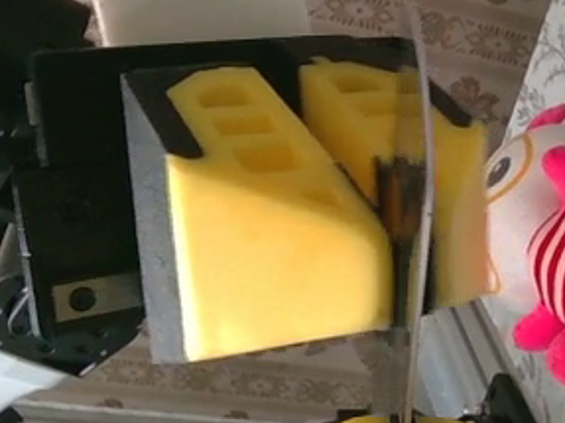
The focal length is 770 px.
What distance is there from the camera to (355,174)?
13.7cm

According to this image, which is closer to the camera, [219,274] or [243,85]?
[219,274]

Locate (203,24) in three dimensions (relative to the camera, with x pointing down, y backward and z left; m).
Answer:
(-0.043, -0.179, 0.018)

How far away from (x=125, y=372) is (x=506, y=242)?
0.487 metres

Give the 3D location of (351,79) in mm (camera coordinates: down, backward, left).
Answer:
(-27, -158, -14)

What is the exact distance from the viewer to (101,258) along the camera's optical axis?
0.604 ft

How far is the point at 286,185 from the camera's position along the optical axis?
0.117 m

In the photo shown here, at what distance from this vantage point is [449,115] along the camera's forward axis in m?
0.142

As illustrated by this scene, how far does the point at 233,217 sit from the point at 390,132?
35 millimetres

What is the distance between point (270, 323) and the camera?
0.117 metres

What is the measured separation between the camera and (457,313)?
71.0 centimetres

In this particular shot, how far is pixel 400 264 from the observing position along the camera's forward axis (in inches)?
4.23

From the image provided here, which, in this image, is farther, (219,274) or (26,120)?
(26,120)

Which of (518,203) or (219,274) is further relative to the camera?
(518,203)

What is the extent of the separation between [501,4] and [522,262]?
329mm

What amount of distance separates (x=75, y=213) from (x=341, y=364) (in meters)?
0.703

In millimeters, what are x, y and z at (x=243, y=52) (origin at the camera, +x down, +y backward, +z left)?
(-36, -173, 9)

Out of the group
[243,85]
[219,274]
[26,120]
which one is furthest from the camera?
[26,120]

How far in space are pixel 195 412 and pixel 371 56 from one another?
0.728m

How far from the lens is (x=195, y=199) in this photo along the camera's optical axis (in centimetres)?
11.6

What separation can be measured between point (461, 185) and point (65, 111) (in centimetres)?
8.9

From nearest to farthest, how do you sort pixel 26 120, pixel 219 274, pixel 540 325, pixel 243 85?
1. pixel 219 274
2. pixel 243 85
3. pixel 26 120
4. pixel 540 325

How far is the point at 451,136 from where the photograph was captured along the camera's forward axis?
13.2 cm
